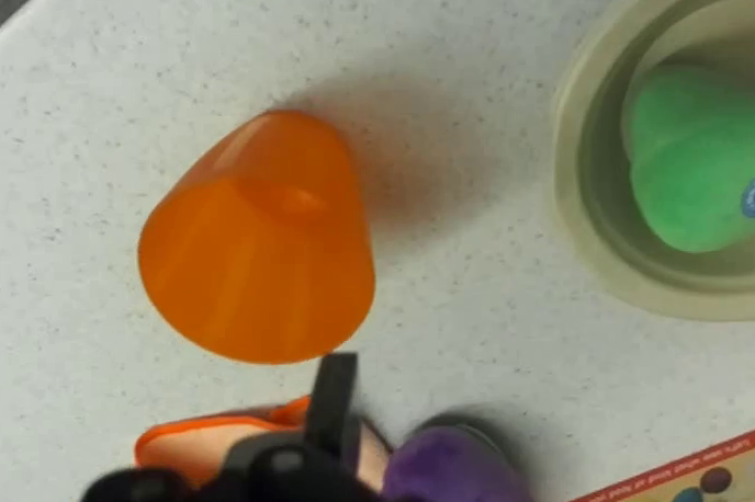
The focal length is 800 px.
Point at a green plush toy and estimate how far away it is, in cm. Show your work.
Pixel: (725, 144)
Edges: (715, 73), (741, 239)
Size in pixels = √((741 - 715)² + (239 - 73)²) = 168 px
True size ≈ 5.7 cm
Depth = focal length × true size / size in pixels = 800 × 5.7 / 168 = 27.1 cm
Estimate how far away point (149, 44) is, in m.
0.30
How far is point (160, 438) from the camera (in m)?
0.41
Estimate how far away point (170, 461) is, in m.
0.42
